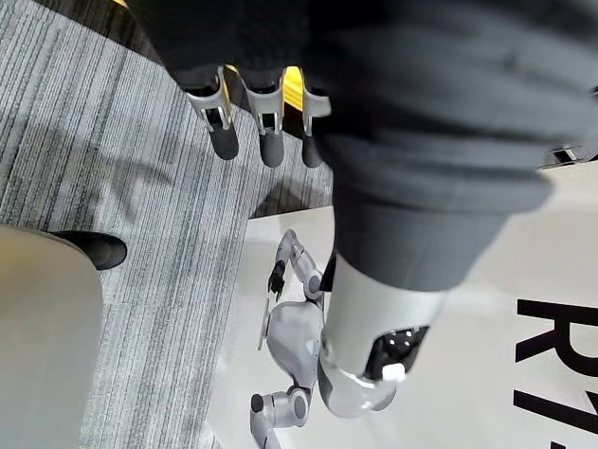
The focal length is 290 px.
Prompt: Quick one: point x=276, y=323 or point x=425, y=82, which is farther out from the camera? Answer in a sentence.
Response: It would be point x=276, y=323.

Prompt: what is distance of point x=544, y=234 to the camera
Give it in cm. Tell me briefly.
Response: Maybe 23.3 cm.

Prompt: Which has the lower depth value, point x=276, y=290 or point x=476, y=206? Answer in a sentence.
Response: That would be point x=476, y=206.

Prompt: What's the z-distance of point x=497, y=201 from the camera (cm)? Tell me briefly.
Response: Somewhere near 6.2 cm.

